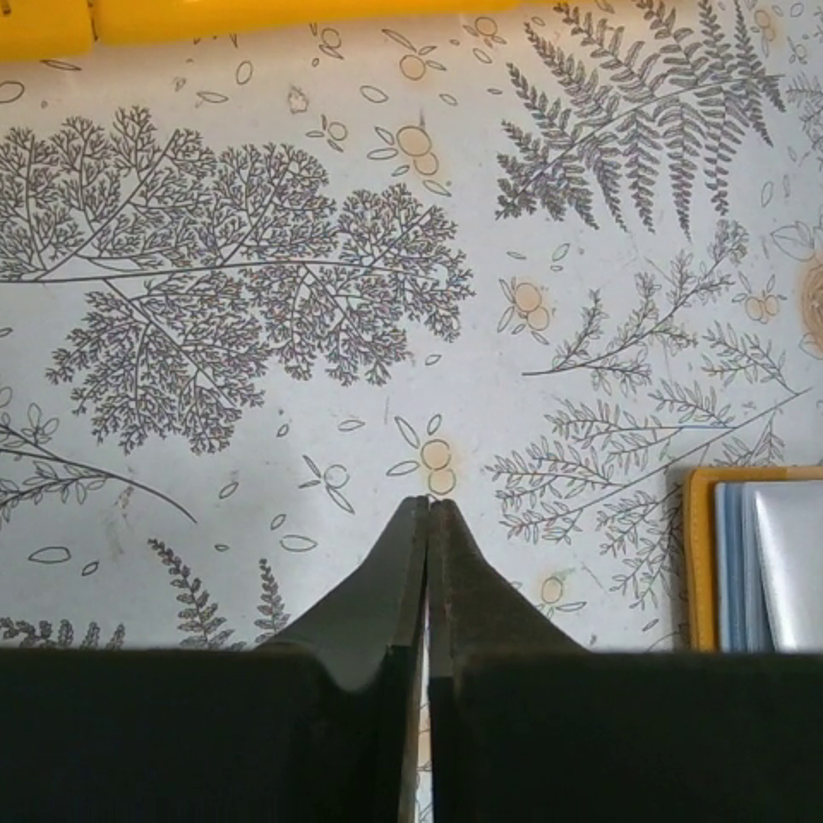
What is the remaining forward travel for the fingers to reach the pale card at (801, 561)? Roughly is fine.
2in
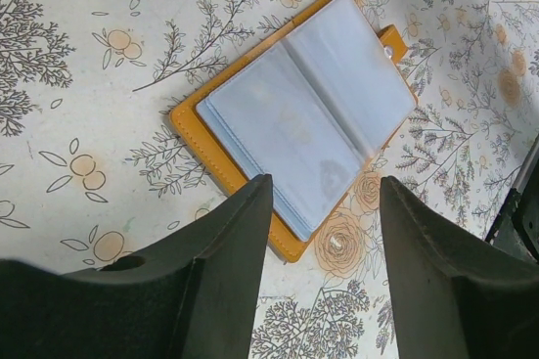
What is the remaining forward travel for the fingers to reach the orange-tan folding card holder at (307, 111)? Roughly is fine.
3in
